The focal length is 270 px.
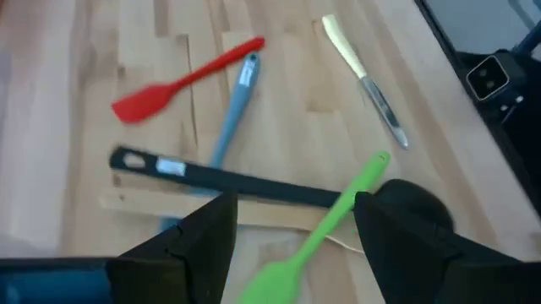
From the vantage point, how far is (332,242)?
0.266 metres

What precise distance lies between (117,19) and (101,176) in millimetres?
224

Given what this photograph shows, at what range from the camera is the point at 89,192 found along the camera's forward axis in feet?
0.883

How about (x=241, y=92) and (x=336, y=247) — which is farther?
(x=241, y=92)

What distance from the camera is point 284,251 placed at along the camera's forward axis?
264 millimetres

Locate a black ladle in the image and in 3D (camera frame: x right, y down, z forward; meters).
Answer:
(279, 193), at (0.006, 0.038, 0.265)

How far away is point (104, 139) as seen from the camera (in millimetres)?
293

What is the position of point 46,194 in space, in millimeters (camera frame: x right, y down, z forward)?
(-220, 39, 264)

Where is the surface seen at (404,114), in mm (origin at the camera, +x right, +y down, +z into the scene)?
(166, -51, 345)

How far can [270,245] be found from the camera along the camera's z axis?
265 millimetres

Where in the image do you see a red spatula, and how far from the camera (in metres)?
(183,80), 0.329 metres

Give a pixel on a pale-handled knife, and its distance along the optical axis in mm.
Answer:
(363, 78), 361 mm

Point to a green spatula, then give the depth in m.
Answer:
(325, 221), 0.255 m

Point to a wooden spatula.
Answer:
(149,205)

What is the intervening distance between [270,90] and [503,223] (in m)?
0.301

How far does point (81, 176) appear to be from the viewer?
0.275 m

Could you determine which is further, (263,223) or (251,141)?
(251,141)

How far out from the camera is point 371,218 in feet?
0.302

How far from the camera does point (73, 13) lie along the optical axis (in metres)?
0.360

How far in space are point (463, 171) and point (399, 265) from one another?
12.12 inches

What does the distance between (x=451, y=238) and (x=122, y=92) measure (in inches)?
13.68

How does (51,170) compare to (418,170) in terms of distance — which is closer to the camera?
(51,170)

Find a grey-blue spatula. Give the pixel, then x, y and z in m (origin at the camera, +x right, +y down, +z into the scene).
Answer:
(232, 106), at (-0.045, -0.054, 0.310)
